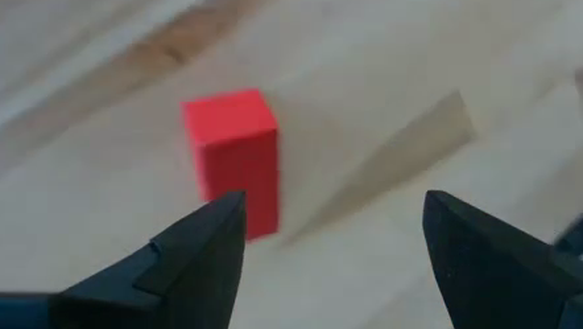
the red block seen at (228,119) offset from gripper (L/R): Left by 3.8 cm.
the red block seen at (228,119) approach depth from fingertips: 5.5 cm.
